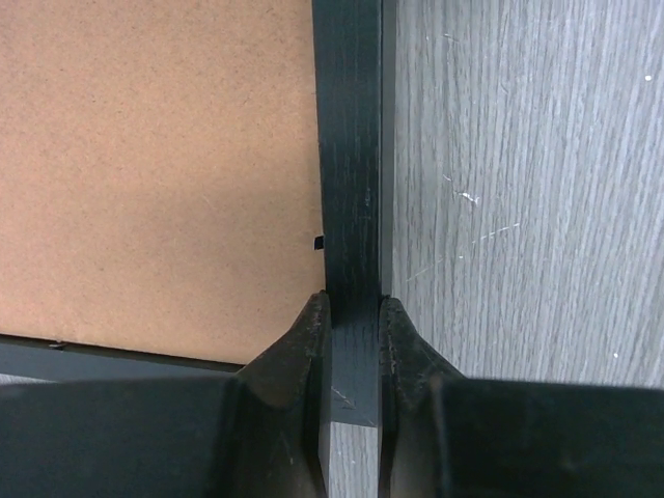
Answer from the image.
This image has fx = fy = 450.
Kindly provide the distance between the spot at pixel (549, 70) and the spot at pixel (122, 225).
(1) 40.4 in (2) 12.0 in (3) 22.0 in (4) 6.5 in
(4) 6.5 in
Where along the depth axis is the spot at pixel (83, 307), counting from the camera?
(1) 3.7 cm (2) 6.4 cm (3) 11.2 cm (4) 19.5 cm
(4) 19.5 cm
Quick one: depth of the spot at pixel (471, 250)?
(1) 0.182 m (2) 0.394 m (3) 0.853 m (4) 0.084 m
(1) 0.182 m
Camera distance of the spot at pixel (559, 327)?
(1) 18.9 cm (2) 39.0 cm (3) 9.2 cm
(1) 18.9 cm
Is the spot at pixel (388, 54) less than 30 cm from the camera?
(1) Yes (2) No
(1) Yes
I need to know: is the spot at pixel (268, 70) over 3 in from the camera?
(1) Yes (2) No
(1) Yes
